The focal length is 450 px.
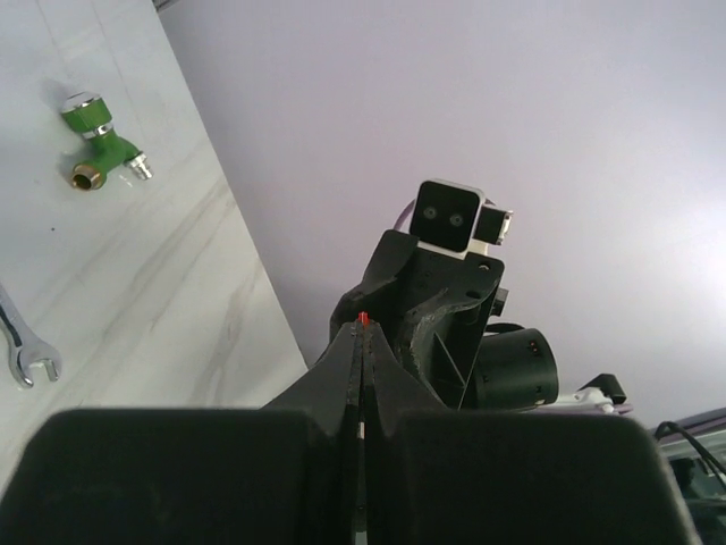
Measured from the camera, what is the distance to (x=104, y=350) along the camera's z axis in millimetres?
376

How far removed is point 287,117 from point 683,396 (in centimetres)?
77.3

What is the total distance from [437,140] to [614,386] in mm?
412

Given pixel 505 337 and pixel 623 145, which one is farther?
pixel 623 145

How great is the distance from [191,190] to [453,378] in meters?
0.498

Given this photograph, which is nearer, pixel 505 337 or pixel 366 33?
pixel 505 337

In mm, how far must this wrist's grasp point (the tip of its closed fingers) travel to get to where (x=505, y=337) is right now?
201

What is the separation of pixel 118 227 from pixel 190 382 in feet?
0.568

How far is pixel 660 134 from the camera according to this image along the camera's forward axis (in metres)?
0.611

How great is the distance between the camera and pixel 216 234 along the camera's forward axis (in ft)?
2.033

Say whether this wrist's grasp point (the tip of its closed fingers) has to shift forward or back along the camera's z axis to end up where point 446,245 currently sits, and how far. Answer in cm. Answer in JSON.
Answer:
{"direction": "forward", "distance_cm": 14.4}

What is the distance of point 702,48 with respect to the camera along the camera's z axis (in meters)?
0.575

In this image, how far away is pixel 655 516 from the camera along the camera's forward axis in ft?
0.095

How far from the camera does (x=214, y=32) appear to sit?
2.231 ft

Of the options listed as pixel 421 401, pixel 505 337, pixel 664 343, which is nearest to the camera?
pixel 421 401

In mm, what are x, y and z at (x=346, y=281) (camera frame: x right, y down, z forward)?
(-26, 10, 737)

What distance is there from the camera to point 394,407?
0.079 m

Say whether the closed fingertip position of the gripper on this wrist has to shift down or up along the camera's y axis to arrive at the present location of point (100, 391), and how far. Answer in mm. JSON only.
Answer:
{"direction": "down", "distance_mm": 77}

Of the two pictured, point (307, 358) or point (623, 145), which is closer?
point (623, 145)

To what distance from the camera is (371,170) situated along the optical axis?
68.9cm

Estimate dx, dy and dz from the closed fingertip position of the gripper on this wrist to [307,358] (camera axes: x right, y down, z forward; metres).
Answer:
(-0.091, 0.131, 0.642)

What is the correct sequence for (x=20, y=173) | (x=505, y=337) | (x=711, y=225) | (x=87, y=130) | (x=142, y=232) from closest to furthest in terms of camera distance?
(x=505, y=337)
(x=20, y=173)
(x=87, y=130)
(x=142, y=232)
(x=711, y=225)

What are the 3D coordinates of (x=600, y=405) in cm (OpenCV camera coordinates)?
(21.7, 11.9, 40.1)

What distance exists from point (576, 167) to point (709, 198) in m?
0.188

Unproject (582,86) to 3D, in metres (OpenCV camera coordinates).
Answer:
(0.306, -0.261, 0.612)

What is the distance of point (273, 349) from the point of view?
2.150ft

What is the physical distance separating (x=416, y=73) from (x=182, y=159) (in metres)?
0.357
